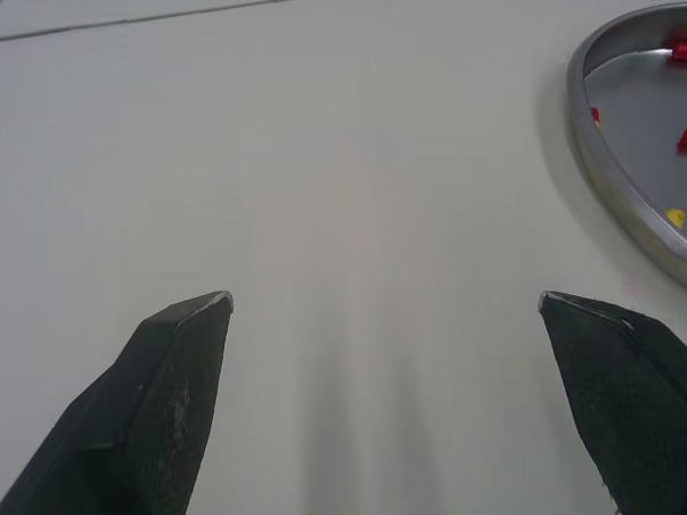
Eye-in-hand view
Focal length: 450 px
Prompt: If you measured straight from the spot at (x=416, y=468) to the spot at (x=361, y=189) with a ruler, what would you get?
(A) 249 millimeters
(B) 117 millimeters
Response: B

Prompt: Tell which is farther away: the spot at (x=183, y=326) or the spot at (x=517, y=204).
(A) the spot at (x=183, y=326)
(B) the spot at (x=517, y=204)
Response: B

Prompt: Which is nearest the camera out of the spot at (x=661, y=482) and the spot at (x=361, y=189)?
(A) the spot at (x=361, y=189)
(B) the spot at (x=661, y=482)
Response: B

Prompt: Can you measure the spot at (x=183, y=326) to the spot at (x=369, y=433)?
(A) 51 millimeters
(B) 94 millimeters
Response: B

